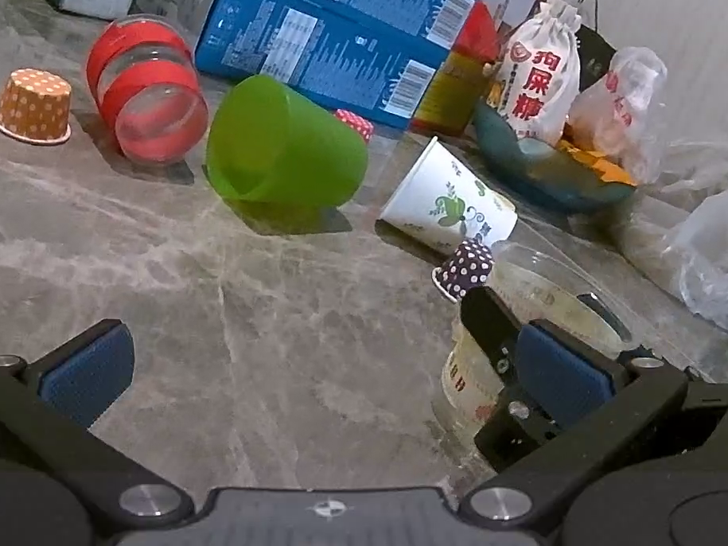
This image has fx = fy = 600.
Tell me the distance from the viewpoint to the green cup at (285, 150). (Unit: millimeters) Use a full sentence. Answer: Looking through the camera, the green cup at (285, 150) is about 313 millimeters away.
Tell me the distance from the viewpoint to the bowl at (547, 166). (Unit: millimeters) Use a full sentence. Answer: Looking through the camera, the bowl at (547, 166) is about 649 millimeters away.
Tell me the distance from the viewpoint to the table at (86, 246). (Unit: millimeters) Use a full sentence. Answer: Looking through the camera, the table at (86, 246) is about 236 millimeters away.
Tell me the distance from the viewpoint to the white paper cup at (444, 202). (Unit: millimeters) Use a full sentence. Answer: Looking through the camera, the white paper cup at (444, 202) is about 377 millimeters away.
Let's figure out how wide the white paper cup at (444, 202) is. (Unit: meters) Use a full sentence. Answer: A gripper closing on the white paper cup at (444, 202) needs an opening of about 0.076 meters.
